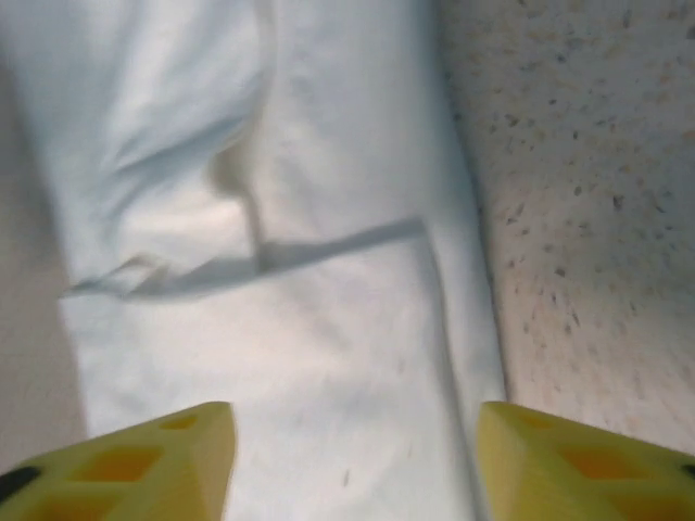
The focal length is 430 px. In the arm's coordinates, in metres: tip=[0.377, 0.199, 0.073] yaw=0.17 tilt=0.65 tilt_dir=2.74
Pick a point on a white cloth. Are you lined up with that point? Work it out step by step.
White cloth: pixel (339, 181)
Going straight down, the gripper lands at: (447, 350)
Error right in the picture ≈ -0.040 m
Error up in the picture ≈ 0.057 m
Picture right, in the arm's axes = (cos(yaw), sin(yaw)) = (cos(0.17), sin(0.17)) = (0.986, 0.169)
Picture up, in the arm's axes = (-sin(yaw), cos(yaw)) = (-0.169, 0.986)
Move = error right × picture right + error up × picture up = -0.040 × (0.986, 0.169) + 0.057 × (-0.169, 0.986) = (-0.049, 0.049) m
New position = tip + move = (0.377, 0.199) + (-0.049, 0.049) = (0.328, 0.248) m
Distance to move = √((-0.049)² + 0.049²) = 0.069 m
Lined up (within 0.02 m)? 0.069 ≥ 0.02, so no
